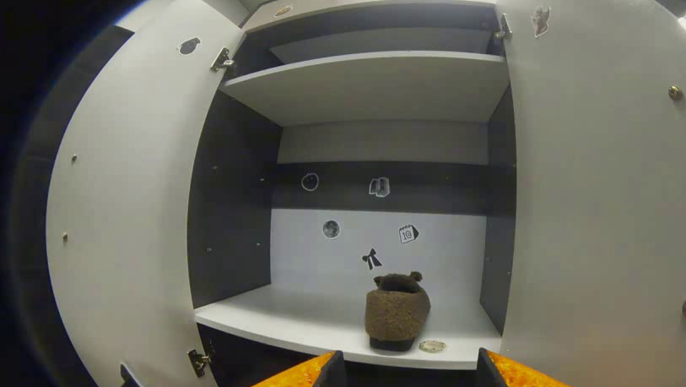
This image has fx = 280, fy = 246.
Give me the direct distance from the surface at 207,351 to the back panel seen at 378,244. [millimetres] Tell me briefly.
About 434 mm.
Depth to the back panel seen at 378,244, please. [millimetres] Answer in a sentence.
That's 570 mm.
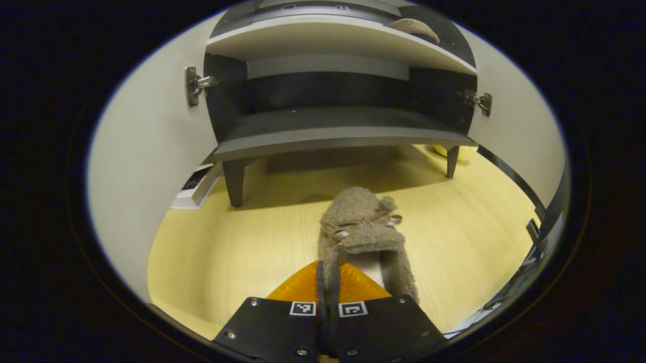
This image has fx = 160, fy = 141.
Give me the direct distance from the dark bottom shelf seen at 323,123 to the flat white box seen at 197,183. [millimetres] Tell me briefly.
About 307 mm.
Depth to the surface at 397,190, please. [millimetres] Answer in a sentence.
That's 296 mm.
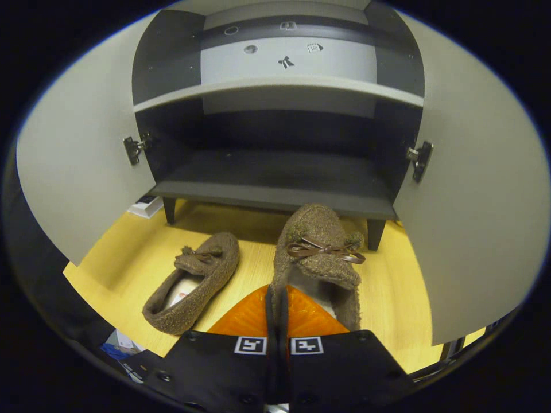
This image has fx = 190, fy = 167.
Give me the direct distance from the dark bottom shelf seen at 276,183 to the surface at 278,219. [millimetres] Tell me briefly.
About 119 mm.
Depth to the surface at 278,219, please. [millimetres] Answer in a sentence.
That's 410 mm.
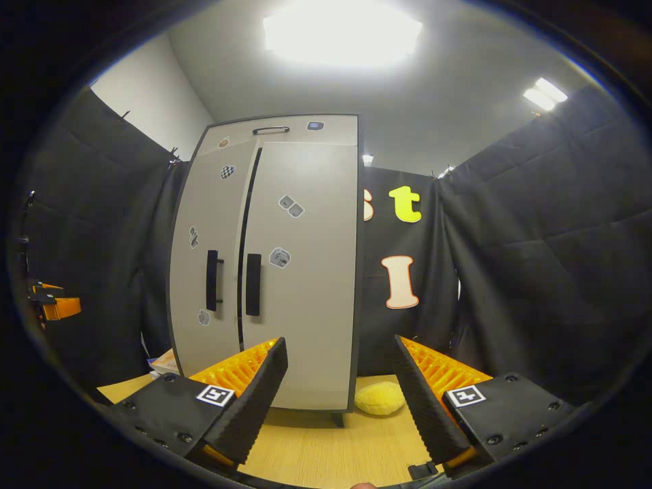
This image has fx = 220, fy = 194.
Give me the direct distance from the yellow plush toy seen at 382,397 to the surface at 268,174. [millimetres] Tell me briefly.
About 817 mm.
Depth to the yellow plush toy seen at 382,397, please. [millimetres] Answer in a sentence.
That's 506 mm.
